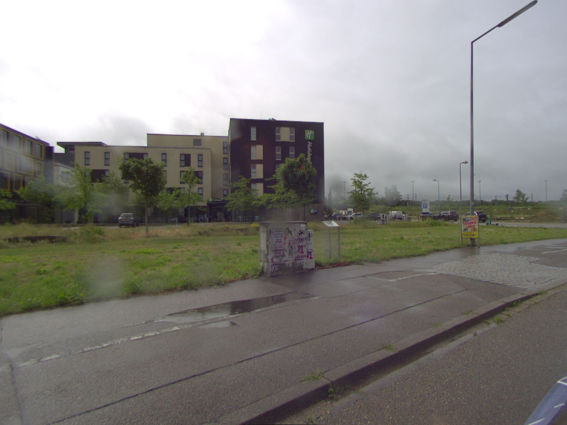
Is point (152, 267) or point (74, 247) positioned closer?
point (152, 267)

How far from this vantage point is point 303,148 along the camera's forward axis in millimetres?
58343

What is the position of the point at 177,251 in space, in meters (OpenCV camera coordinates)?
(-3.99, 1.39, 13.21)

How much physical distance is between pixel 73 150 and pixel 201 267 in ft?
209

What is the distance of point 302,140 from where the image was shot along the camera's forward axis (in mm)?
58282

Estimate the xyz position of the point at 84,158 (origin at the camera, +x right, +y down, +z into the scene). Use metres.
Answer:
(-34.57, -9.15, 61.44)

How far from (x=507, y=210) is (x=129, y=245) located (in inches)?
2091

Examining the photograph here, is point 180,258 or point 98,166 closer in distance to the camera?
point 180,258

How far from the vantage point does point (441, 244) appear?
13987 mm

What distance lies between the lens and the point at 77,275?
7.30 m

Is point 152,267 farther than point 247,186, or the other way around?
point 247,186

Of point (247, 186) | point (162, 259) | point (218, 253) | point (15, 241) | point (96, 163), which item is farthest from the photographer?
point (96, 163)

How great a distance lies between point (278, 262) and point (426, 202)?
4239 cm

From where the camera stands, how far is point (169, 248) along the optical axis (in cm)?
1450

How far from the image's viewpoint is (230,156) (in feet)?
184

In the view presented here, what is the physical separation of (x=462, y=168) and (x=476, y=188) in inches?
1200

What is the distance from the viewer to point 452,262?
32.7 feet

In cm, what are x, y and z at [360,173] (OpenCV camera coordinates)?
(829, -411, 3796)

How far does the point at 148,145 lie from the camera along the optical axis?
66035 millimetres

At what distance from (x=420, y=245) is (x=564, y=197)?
75.2 metres

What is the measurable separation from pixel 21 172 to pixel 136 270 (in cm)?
7032

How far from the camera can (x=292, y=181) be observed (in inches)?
1074

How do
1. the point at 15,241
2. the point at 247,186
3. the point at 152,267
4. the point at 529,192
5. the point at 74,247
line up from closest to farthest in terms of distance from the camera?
1. the point at 152,267
2. the point at 74,247
3. the point at 15,241
4. the point at 247,186
5. the point at 529,192
